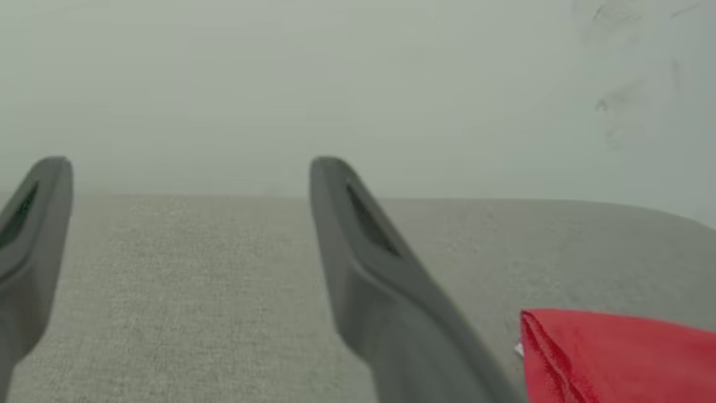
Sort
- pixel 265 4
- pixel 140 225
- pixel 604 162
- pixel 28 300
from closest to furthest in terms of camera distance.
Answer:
pixel 28 300
pixel 140 225
pixel 265 4
pixel 604 162

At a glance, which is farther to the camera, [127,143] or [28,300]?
[127,143]

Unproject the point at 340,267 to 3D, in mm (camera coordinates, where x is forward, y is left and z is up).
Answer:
(92, 3, -9)

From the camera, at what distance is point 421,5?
0.619 m

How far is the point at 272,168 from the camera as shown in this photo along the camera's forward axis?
2.232 ft

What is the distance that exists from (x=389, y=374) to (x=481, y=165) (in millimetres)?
642

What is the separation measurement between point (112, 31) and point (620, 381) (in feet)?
1.721

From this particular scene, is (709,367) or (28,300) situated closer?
(28,300)

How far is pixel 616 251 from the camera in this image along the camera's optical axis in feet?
1.525

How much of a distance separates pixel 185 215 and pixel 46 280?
374 millimetres

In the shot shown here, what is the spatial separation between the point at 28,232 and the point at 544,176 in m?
0.689

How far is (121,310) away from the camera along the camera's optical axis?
1.071 ft

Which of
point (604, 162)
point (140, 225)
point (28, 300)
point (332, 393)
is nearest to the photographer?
point (28, 300)

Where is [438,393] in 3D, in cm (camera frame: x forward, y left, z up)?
(7.5, -0.8, -2.1)

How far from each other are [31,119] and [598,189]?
628 mm

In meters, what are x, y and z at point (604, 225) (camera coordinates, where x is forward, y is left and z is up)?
(0.503, -0.172, -0.015)

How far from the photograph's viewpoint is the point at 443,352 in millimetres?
78

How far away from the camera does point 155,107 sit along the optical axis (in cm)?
62.8

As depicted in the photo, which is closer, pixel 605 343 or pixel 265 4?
pixel 605 343

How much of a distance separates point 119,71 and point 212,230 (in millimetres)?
284

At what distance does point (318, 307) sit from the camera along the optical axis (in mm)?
355

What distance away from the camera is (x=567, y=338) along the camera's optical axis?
0.318 m

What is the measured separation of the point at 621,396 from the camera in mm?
282
